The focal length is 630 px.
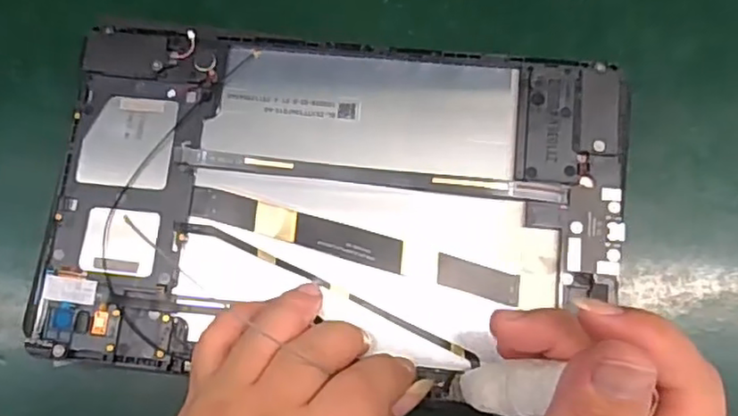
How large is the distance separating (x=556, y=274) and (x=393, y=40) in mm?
134

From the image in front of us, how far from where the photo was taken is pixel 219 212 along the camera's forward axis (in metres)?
0.270

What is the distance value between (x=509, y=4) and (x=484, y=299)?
14.9 cm

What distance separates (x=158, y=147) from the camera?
0.276 m

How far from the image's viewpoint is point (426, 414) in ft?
0.892

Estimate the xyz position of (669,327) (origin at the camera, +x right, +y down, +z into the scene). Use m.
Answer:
(0.086, 0.034, 0.186)

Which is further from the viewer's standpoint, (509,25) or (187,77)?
(509,25)

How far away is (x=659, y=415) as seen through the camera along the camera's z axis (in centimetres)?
18.2

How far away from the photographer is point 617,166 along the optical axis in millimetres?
272

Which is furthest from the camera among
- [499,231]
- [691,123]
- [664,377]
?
[691,123]

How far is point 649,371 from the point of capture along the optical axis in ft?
0.544

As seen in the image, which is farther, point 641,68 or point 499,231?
point 641,68

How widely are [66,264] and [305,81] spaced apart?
13.1 cm

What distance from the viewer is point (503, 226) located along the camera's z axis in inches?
10.60

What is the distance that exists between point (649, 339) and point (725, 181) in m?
0.151

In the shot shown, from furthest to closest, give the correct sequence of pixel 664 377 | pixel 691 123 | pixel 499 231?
pixel 691 123, pixel 499 231, pixel 664 377

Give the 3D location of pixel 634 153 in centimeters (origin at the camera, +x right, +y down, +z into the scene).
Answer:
(12.2, -2.5, 30.0)

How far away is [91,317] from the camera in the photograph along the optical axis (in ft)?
0.847

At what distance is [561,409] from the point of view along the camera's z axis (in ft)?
0.592

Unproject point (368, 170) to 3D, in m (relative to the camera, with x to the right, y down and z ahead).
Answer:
(-0.001, -0.016, 0.274)

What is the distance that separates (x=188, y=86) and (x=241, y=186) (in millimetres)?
52

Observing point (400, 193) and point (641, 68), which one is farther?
point (641, 68)

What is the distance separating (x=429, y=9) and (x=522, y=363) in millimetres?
182
